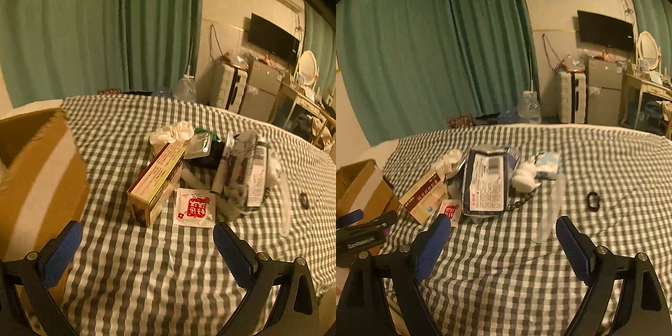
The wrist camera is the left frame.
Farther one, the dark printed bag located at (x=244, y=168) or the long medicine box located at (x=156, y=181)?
The dark printed bag, by depth.
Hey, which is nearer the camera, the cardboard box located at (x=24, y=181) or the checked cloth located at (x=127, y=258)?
The cardboard box, by the look of it.
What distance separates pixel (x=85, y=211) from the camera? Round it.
Looks like 21 cm.
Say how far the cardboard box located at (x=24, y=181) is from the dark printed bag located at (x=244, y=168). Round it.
Best guess: 27 cm.
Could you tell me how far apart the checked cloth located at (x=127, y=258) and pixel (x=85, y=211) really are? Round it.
Around 10 cm, point to point.
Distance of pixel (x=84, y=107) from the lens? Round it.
Around 38 cm.
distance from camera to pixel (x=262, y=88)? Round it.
It's roughly 129 cm from the lens.
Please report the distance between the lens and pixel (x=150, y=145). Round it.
That's 31 cm.
